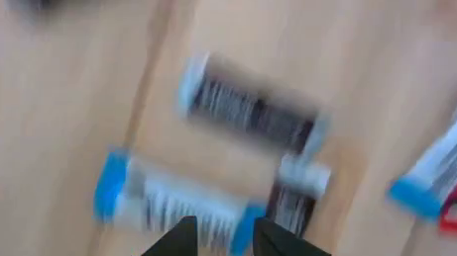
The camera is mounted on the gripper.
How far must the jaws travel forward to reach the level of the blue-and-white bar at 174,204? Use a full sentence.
In the gripper's forward direction, the gap from the tips to the blue-and-white bar at 174,204 measures 7.0 cm.
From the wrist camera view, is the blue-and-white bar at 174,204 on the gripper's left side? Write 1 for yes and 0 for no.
1
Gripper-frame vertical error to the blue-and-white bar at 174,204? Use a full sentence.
The up/down move of the end effector in its own frame that lines it up with the blue-and-white bar at 174,204 is 2.3 cm down.
